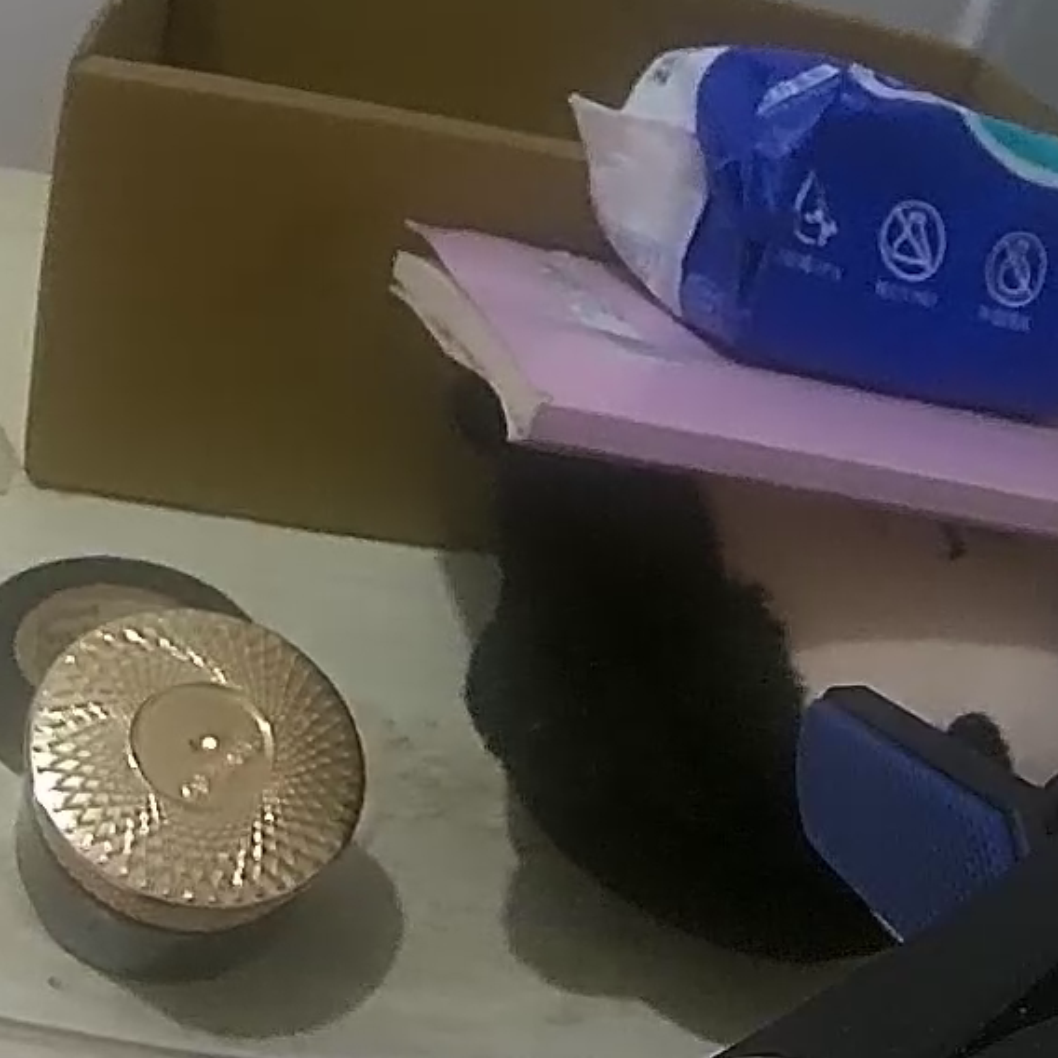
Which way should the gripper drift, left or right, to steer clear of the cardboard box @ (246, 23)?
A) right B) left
A) right
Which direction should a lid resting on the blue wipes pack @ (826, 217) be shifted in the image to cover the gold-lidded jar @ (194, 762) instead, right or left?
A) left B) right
A) left
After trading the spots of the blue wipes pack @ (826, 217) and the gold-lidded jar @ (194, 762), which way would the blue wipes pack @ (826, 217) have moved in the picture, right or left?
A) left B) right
A) left
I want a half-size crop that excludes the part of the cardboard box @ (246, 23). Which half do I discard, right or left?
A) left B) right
A) left
